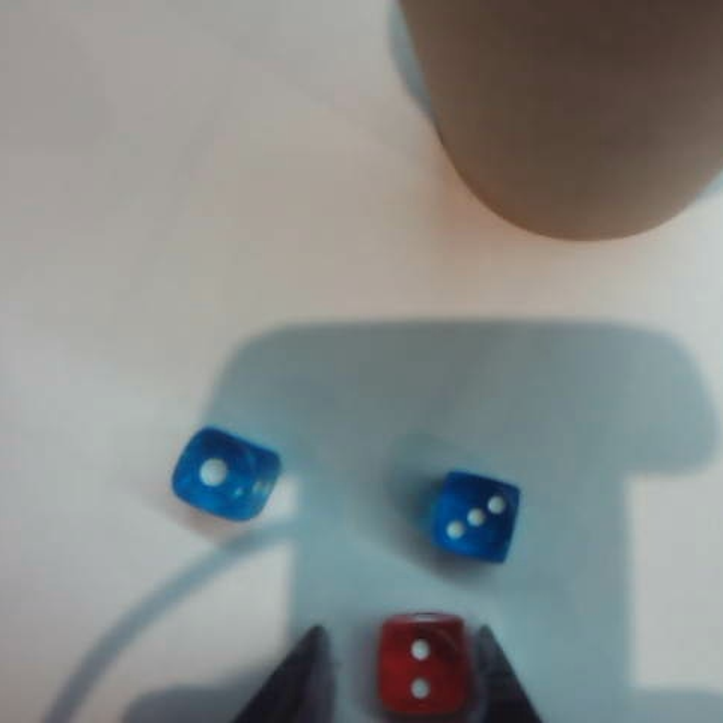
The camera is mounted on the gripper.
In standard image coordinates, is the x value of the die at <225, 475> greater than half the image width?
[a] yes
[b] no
b
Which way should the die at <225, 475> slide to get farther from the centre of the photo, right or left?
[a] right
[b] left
b
